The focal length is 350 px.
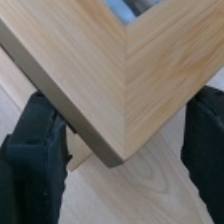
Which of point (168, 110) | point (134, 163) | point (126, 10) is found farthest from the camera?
point (134, 163)

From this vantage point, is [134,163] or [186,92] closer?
[186,92]

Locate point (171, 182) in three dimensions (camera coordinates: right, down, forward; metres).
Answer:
(0.039, 0.047, 0.239)

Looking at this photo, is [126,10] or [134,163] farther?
[134,163]

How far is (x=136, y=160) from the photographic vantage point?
0.238m

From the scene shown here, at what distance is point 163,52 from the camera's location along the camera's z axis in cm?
9.2

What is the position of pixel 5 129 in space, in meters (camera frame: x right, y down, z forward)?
(-0.071, 0.012, 0.231)

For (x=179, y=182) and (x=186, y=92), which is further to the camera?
(x=179, y=182)

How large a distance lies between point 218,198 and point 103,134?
0.030 m

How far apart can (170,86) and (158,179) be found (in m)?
0.158

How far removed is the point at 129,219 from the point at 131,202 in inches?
0.45

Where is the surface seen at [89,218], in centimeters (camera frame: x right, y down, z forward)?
(-1.5, 6.9, 23.3)

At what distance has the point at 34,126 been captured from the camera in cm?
8.1

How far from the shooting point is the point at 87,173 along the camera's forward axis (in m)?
0.234

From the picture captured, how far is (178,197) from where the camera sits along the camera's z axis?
9.39 inches

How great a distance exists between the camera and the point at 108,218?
0.767 feet

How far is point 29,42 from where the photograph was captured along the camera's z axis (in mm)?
84

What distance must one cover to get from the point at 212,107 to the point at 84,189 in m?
0.161

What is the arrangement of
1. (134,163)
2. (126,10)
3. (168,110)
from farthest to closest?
(134,163) > (126,10) > (168,110)

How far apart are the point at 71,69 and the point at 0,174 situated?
0.031 meters

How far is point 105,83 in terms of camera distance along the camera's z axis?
86mm

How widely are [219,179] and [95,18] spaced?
0.163ft

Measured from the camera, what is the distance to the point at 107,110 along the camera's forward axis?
8.5cm
